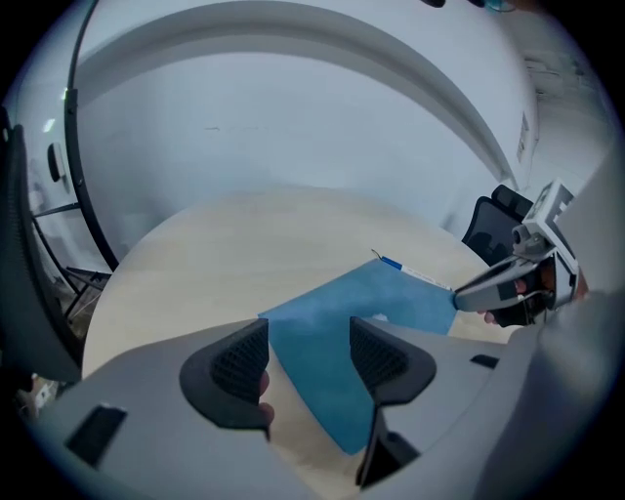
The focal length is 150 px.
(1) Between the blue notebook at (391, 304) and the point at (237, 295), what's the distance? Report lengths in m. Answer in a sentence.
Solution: Measured point to point, the blue notebook at (391, 304) and the point at (237, 295) are 0.19 m apart.
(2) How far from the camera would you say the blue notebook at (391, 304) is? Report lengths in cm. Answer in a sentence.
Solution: Measured from the camera, the blue notebook at (391, 304) is 17 cm away.
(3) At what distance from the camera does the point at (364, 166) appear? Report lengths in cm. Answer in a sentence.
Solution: From the lens, the point at (364, 166) is about 71 cm away.
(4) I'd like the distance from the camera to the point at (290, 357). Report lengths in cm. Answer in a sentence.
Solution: The depth of the point at (290, 357) is 12 cm.
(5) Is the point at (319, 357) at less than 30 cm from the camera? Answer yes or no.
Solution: yes
